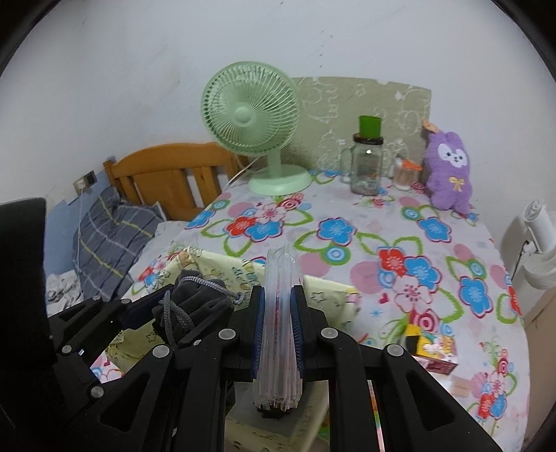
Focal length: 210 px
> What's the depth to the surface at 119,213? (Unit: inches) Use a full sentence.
Seen from the camera, the surface at 119,213 lies at a depth of 34.8 in.
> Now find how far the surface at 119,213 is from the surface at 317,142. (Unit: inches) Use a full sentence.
The distance of the surface at 317,142 from the surface at 119,213 is about 39.1 in.
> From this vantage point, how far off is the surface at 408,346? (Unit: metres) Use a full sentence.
The depth of the surface at 408,346 is 0.175 m.
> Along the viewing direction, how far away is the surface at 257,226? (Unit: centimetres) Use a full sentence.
In this image, the depth of the surface at 257,226 is roughly 43.4 cm.
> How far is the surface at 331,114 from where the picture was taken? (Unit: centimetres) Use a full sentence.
In this image, the depth of the surface at 331,114 is roughly 51.4 cm.
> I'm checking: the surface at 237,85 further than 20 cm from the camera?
Yes
